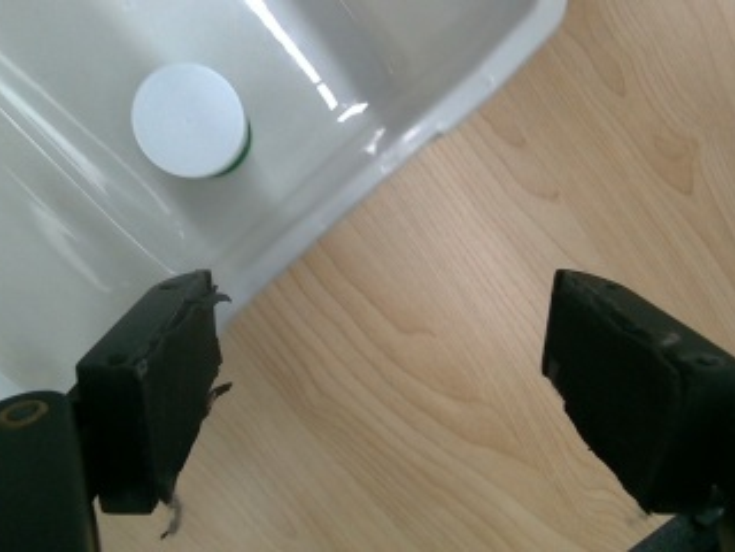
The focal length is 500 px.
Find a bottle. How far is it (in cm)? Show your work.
Position in the image: (189, 120)
Edges: (146, 78), (234, 166)
Span in the image = sqrt((234 - 146)**2 + (166 - 78)**2) = 124 px
Real span ~ 4.3 cm
Distance = focal length * real span / span in the image = 500 * 4.3 / 124 = 17.3 cm
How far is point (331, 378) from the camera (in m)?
0.27
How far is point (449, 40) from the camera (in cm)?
23.4
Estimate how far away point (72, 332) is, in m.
0.25
